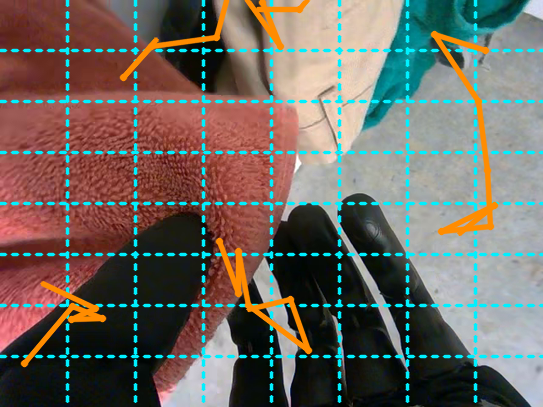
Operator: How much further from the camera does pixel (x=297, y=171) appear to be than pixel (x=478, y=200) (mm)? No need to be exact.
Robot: 109
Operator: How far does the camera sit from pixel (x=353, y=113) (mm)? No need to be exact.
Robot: 239
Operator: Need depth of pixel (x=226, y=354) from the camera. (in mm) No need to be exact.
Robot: 674
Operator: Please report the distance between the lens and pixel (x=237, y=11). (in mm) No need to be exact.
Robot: 173
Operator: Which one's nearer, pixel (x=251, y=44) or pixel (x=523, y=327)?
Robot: pixel (x=251, y=44)
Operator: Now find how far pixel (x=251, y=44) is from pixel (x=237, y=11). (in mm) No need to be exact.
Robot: 19
